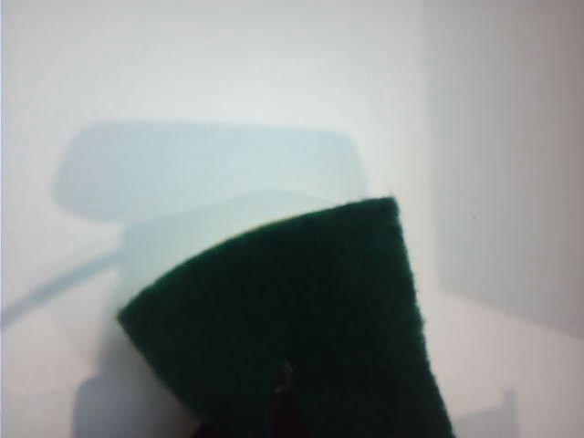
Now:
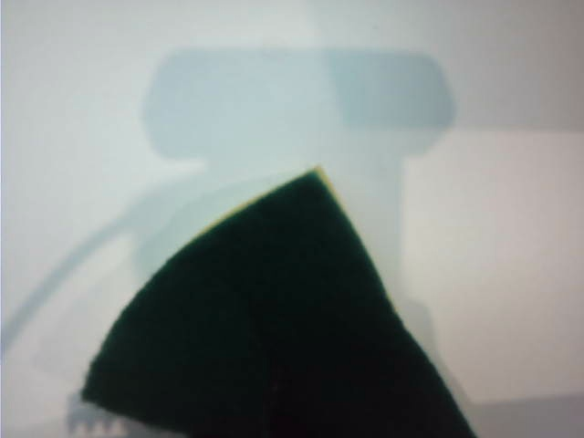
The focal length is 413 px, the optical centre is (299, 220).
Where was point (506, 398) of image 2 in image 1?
out of view
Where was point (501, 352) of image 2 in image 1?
out of view
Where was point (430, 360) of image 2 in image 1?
out of view
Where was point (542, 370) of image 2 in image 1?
out of view
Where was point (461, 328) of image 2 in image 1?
out of view
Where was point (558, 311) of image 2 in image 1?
out of view
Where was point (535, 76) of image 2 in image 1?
out of view
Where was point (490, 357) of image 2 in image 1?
out of view
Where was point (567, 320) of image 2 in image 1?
out of view
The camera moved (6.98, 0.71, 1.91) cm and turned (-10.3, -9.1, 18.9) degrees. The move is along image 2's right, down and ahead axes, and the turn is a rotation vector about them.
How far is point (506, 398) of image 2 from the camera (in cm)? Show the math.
Same point in image 1: out of view, so can't triangulate
Depth ≈ 11.4 cm
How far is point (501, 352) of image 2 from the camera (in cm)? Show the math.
Same point in image 1: out of view, so can't triangulate
Depth ≈ 11.4 cm
